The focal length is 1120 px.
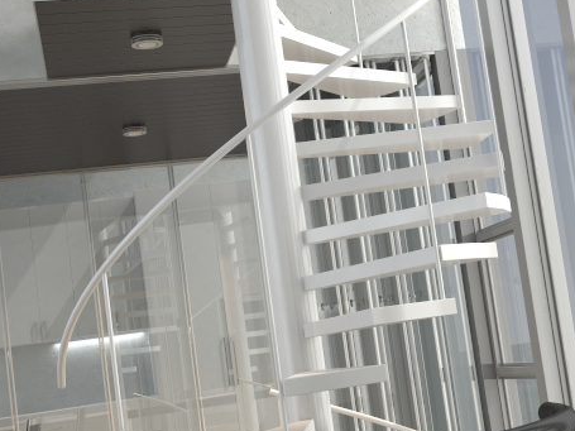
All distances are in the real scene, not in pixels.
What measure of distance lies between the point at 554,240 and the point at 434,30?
172 centimetres

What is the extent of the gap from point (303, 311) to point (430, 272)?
172 cm

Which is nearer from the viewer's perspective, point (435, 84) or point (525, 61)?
point (525, 61)

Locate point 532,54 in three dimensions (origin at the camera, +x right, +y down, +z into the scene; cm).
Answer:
(119, -78, 535)

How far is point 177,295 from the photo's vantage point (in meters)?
8.81

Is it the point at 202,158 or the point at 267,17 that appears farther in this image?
the point at 202,158

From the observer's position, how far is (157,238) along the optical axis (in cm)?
884

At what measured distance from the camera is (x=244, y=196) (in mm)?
8962

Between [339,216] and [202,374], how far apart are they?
2.64 metres

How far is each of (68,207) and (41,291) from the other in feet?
2.16

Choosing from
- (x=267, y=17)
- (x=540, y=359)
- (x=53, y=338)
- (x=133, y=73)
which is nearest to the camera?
(x=267, y=17)

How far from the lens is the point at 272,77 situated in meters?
4.93

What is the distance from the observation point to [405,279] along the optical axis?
248 inches

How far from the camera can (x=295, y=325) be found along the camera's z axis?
4793mm

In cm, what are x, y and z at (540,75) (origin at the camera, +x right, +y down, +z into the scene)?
(121, -67, 529)

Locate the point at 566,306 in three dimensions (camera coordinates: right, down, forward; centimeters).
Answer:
(134, 44, 527)

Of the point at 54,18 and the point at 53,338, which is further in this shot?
the point at 53,338

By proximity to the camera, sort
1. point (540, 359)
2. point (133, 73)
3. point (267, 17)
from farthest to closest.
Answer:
point (133, 73) > point (540, 359) > point (267, 17)

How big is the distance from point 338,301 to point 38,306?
3.21m

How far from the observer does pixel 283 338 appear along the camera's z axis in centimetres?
481

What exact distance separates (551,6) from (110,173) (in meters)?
4.59

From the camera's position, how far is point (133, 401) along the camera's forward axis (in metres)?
8.61

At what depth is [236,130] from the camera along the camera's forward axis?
317 inches
